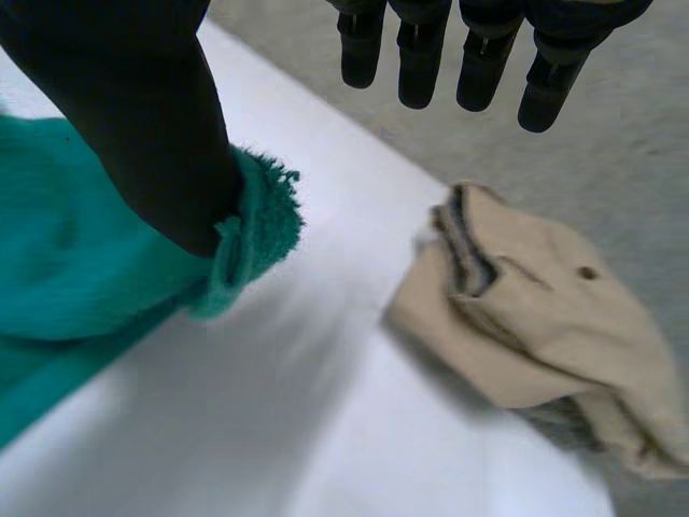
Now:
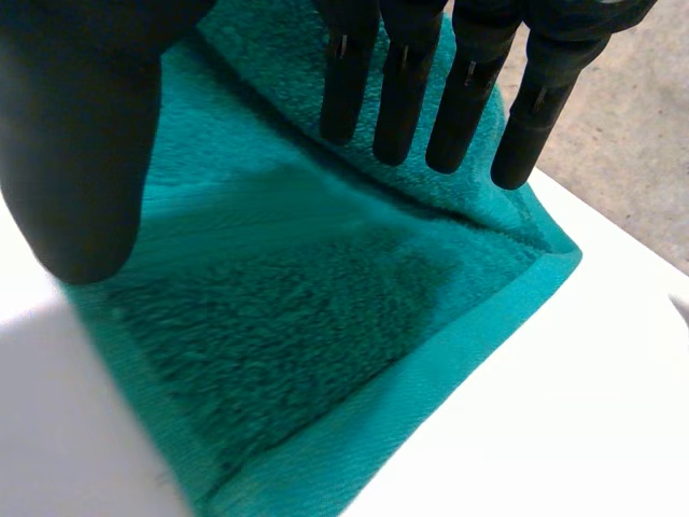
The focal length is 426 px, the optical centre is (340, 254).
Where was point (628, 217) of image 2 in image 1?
[427, 160]
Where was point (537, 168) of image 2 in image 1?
[353, 120]
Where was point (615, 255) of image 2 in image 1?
[382, 206]
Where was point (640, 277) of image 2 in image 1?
[395, 224]
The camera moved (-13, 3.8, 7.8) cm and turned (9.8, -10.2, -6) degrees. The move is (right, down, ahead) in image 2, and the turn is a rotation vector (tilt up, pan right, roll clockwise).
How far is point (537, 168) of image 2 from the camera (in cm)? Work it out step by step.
In image 1: (353, 120)
Lens distortion: small
With the camera's turn undone = (353, 120) rotated by (-9.8, 10.2, 6) degrees = (438, 201)
Parallax in x = 438 - 537 = -99 px
Pixels from centre = 438 - 340 = 98 px
Depth = (focal length * move right - pixels from centre * move ahead) / parallax = (426 * (-13) - 98 * 7.8) / (-99) = (-5538 - 764.4) / (-99) = -6302.4 / (-99) = 63.7 cm
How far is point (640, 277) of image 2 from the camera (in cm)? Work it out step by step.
In image 1: (395, 224)
Lens distortion: small
With the camera's turn undone = (395, 224) rotated by (-9.8, 10.2, 6) degrees = (474, 308)
Parallax in x = 474 - 640 = -166 px
Pixels from centre = 474 - 340 = 134 px
Depth = (focal length * move right - pixels from centre * move ahead) / parallax = (426 * (-13) - 134 * 7.8) / (-166) = (-5538 - 1045.2) / (-166) = -6583.2 / (-166) = 39.7 cm
